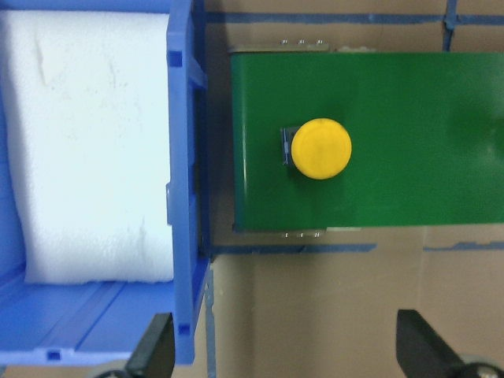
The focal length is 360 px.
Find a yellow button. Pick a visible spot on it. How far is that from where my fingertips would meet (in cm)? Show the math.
Where the fingertips would meet: pixel (282, 321), depth ≈ 16.0 cm
Yellow button: pixel (320, 143), depth ≈ 26.7 cm
Forward = object depth - fingertip depth = 26.7 - 16.0 = 10.7 cm
Right of the fingertips ≈ 3.6 cm
Down from the fingertips ≈ -9.1 cm
Straight-line distance = sqrt(forward^2 + right^2 + down^2) = sqrt(10.7^2 + 3.6^2 + (-9.1)^2) = 14.5 cm
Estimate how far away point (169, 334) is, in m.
0.14
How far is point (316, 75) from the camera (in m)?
0.29
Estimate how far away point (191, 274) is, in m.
0.26
